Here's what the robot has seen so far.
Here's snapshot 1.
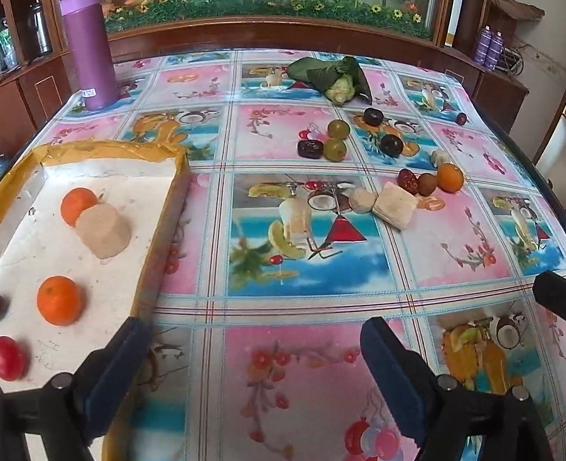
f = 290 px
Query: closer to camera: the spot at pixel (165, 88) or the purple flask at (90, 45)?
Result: The purple flask at (90, 45)
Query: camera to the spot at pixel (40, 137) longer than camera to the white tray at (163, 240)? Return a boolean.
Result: True
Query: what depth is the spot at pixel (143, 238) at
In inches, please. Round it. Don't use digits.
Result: Eight inches
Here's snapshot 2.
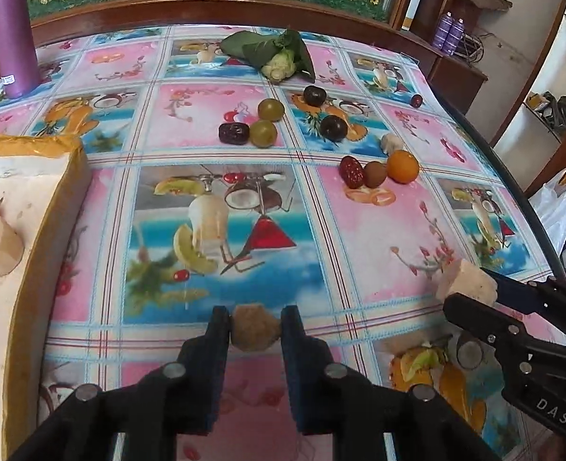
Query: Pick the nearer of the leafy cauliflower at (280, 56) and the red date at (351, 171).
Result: The red date
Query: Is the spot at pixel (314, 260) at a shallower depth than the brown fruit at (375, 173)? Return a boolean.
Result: True
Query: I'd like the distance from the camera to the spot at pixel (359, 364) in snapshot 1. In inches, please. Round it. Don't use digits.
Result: Seven inches
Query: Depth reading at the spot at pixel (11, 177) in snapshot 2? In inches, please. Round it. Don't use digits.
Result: Six inches
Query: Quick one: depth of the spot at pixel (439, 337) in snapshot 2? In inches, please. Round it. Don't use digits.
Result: Seven inches
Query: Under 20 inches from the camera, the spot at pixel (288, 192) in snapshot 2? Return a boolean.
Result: True
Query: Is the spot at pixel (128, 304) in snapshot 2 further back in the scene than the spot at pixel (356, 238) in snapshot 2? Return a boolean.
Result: False
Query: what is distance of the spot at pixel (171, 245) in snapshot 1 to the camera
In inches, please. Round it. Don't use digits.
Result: Eight inches
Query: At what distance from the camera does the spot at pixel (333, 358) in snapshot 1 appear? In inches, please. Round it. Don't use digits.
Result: Seven inches
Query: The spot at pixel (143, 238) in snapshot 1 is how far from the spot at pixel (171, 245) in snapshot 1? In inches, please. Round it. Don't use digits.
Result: One inch
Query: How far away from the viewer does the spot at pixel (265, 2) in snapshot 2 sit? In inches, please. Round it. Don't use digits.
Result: Thirty-five inches
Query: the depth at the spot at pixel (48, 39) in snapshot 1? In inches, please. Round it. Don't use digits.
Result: Thirty-two inches
